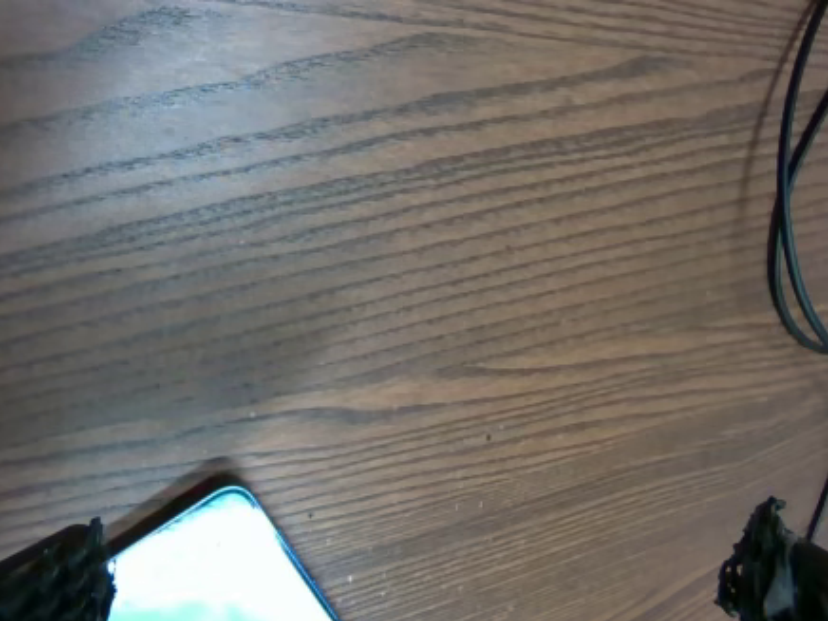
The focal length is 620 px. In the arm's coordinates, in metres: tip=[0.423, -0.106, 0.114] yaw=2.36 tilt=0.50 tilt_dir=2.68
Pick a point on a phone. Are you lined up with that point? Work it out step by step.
Phone: pixel (223, 618)
Going straight down, the gripper lands at: (226, 347)
Error right in the image ≈ -0.010 m
Error up in the image ≈ -0.098 m
Image right, in the arm's axes = (cos(yaw), sin(yaw)) = (cos(2.36), sin(2.36)) = (-0.710, 0.704)
Image up, in the arm's axes = (-sin(yaw), cos(yaw)) = (-0.704, -0.710)
Move = error right × image right + error up × image up = -0.010 × (-0.710, 0.704) + (-0.098) × (-0.704, -0.710) = (0.076, 0.063) m
Target = tip + move = (0.423, -0.106) + (0.076, 0.063) = (0.499, -0.043) m
Distance to move = √(0.076² + 0.063²) = 0.099 m
Lined up (within 0.02 m)? 0.099 ≥ 0.02, so no
